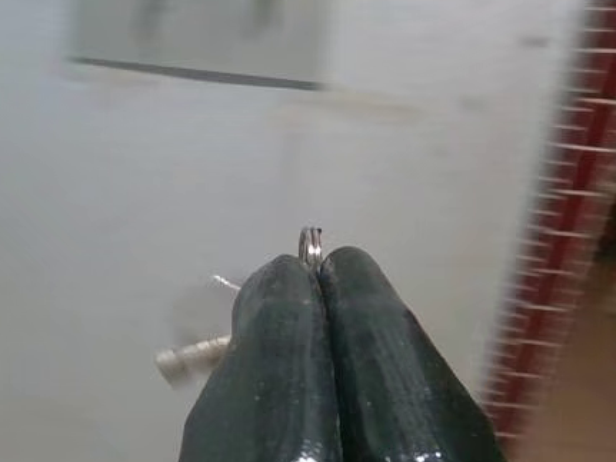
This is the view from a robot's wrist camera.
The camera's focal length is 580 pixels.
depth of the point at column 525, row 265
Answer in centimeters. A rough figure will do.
Roughly 73 centimeters from the viewpoint.
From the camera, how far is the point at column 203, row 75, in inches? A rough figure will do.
26 inches or so.
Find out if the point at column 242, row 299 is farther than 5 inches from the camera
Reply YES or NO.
NO.
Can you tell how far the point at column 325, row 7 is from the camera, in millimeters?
Somewhere near 630 millimeters.
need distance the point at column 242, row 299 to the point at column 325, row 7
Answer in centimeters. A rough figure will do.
60 centimeters or so.
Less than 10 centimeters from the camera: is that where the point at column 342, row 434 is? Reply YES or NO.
YES.
